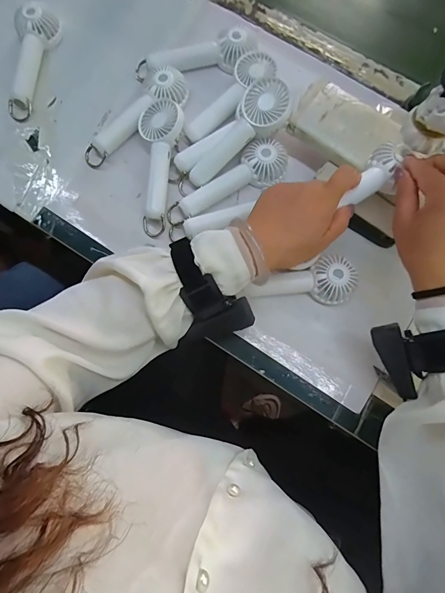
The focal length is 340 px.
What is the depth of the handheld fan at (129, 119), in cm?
43.8
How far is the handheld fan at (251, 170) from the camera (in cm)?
42.1
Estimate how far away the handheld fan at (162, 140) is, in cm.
42.0
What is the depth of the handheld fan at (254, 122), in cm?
41.6
